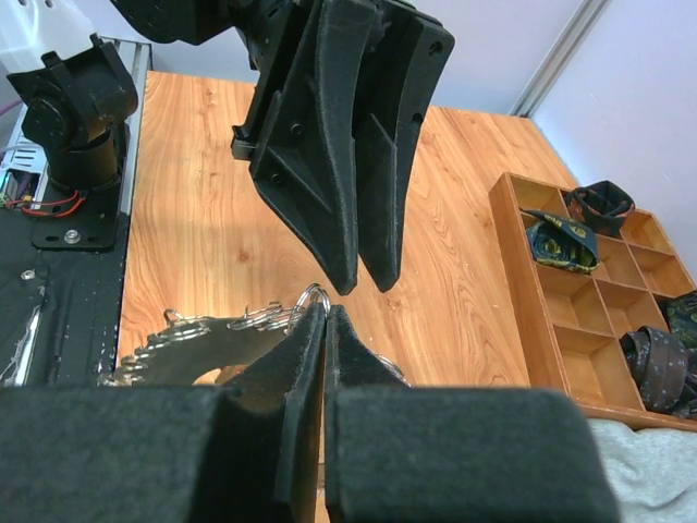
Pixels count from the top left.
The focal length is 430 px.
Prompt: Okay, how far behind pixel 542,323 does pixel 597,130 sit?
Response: 11.2 in.

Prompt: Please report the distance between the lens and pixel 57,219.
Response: 16.5 in.

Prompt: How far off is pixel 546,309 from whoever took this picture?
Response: 18.3 in.

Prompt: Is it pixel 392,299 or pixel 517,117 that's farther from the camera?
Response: Pixel 517,117.

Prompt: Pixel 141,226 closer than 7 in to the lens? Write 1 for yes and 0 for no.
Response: 0

